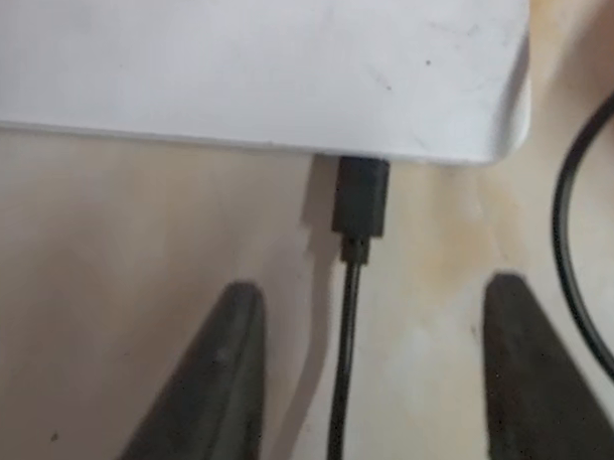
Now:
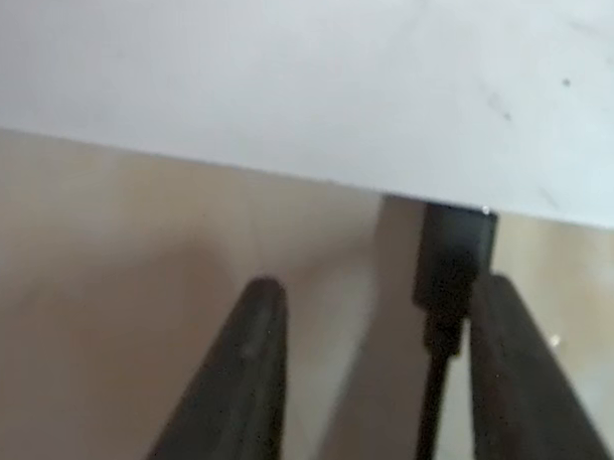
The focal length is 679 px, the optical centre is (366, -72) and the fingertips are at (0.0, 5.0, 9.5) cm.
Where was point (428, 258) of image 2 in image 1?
[340, 195]
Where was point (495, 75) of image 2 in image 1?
[379, 62]
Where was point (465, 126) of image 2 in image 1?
[360, 97]
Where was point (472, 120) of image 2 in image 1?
[365, 92]
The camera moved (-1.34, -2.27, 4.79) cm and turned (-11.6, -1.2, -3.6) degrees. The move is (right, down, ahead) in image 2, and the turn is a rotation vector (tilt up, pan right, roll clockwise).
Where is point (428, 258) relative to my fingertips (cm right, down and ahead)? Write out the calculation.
In image 1: (340, 195)
Lens distortion: small
Without the rotation = (340, 195) rotated by (11.6, 1.2, 3.6) degrees = (344, 44)
Shift in y = 44 − 258 = -214 px
Pixels from centre = 44 − (-72) = 116 px
Depth = (focal length × move down − pixels from centre × move ahead) ÷ shift = (679 × (-2.27) − 116 × 4.79) ÷ (-214) = (-1541.33 − 555.64) ÷ (-214) = -2096.97 ÷ (-214) = 9.8 cm
Right of the camera ≈ 0.9 cm
Down from the camera ≈ 4.5 cm
Offset = (right, down, depth) − fingertips = (0.9, 4.5, 9.8) − (0.0, 5.0, 9.5) = (0.9, -0.5, 0.3) cm
Between the fingers? maybe
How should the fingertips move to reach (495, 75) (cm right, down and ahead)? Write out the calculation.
In image 1: (379, 62)
Lens distortion: small
Without the rotation = (379, 62) rotated by (11.6, 1.2, 3.6) degrees = (389, -76)
Shift in y = -76 − 75 = -151 px
Pixels from centre = -76 − (-72) = -4 px
Depth = (focal length × move down − pixels from centre × move ahead) ÷ shift = (679 × (-2.27) − (-4) × 4.79) ÷ (-151) = (-1541.33 − (-19.16)) ÷ (-151) = -1522.17 ÷ (-151) = 10.1 cm
Right of the camera = (x − centre x) × depth ÷ focal length = (495 − 366) × 10.1 ÷ 679 = 1.9 cm
Down from the camera = (y − centre y) × depth ÷ focal length = (75 − (-72)) × 10.1 ÷ 679 = 2.2 cm
Offset = (right, down, depth) − fingertips = (1.9, 2.2, 10.1) − (0.0, 5.0, 9.5) = (1.9, -2.8, 0.6) cm
Between the fingers? no
